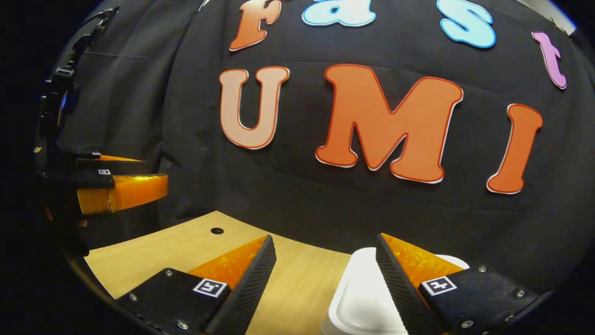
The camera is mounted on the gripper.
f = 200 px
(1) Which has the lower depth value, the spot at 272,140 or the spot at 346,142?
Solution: the spot at 346,142
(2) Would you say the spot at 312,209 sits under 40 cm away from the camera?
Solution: no
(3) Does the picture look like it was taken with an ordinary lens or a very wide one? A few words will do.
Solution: A very wide, fisheye-like lens
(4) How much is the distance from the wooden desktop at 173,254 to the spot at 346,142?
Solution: 65.9 cm
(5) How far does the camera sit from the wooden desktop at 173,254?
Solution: 48.3 cm
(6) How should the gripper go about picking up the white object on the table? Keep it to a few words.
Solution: Grip it gently by opposite sides
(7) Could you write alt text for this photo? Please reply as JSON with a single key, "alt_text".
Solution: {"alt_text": "Wide-angle view of black and orange gripper fingers over a wooden table with a white object, in front of a black backdrop decorated with colourful letters."}
